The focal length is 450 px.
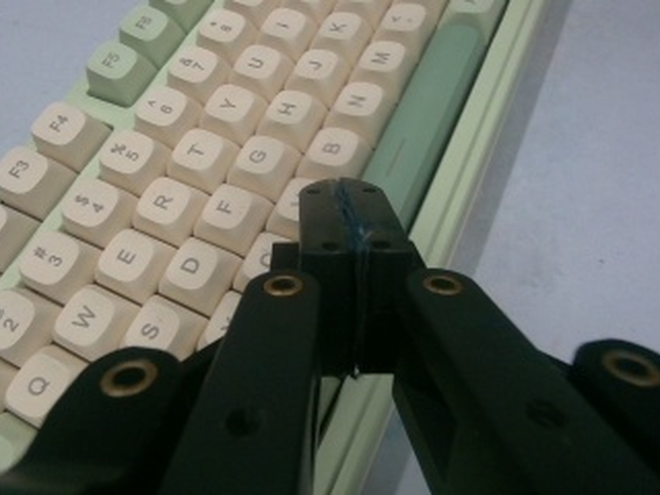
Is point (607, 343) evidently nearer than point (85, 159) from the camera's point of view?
Yes

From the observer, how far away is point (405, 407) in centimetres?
8.1

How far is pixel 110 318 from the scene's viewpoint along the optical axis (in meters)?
0.112

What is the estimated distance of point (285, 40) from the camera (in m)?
0.150

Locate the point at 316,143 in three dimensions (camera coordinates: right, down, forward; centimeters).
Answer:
(-0.4, -3.0, 13.0)

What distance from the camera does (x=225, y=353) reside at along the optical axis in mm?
62

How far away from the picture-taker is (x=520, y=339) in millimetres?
66

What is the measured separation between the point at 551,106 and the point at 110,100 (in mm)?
154

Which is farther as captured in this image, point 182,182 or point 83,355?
point 182,182

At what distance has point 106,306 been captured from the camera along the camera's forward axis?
113mm

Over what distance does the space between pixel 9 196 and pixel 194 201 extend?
0.186ft

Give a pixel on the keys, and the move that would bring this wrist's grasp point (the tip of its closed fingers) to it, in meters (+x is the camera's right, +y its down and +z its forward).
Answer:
(186,155), offset (-0.043, -0.023, 0.024)

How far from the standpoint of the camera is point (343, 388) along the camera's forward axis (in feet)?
0.345

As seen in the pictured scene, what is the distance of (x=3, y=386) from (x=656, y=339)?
6.69 inches

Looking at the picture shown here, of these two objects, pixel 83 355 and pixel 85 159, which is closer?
pixel 83 355

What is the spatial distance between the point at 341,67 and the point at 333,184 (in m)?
0.056

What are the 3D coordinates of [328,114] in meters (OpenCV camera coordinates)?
(0.000, -0.041, 0.137)

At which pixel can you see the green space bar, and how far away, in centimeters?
(417, 114), 13.1 centimeters

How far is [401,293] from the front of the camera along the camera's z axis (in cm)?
8.0
